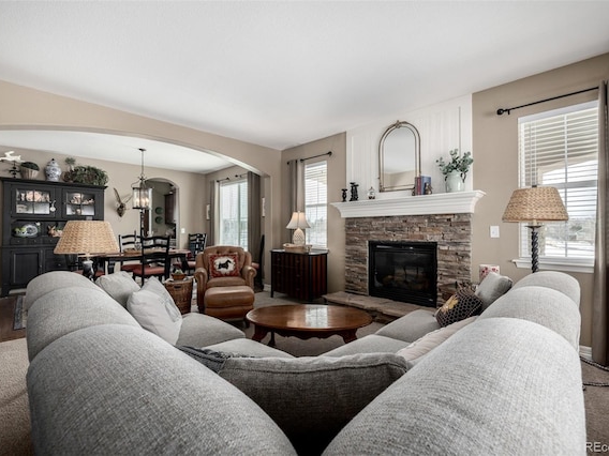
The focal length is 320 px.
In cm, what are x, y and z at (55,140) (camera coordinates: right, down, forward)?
(-419, -147, 549)

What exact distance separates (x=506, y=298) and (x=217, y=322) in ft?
6.48

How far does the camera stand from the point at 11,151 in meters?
5.71

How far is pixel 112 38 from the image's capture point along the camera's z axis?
261cm

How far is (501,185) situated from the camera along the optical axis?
3.40 metres

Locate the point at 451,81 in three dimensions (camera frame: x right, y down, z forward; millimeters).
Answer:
(1546, -1533, 3328)

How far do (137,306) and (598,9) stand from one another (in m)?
3.63

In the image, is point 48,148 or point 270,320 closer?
point 270,320

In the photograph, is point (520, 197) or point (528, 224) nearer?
point (520, 197)

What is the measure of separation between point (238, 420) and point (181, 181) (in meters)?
8.48

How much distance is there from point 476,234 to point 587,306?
1147 mm

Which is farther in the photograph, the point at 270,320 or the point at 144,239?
the point at 144,239

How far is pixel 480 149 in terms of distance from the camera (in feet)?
11.6

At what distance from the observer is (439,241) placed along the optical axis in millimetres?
3850

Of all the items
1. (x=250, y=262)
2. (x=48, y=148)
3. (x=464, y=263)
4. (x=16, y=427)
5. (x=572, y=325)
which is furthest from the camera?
(x=48, y=148)

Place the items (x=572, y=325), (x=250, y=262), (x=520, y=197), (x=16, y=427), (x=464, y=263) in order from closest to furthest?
1. (x=572, y=325)
2. (x=16, y=427)
3. (x=520, y=197)
4. (x=464, y=263)
5. (x=250, y=262)

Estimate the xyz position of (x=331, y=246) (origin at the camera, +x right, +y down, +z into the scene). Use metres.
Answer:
(0.45, 0.30, 5.20)

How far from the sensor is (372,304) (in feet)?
13.2

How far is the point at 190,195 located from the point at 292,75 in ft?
19.5

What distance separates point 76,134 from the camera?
202 inches

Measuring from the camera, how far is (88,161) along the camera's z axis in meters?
6.76

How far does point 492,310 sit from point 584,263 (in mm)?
2367

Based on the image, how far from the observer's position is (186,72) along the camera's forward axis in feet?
10.4
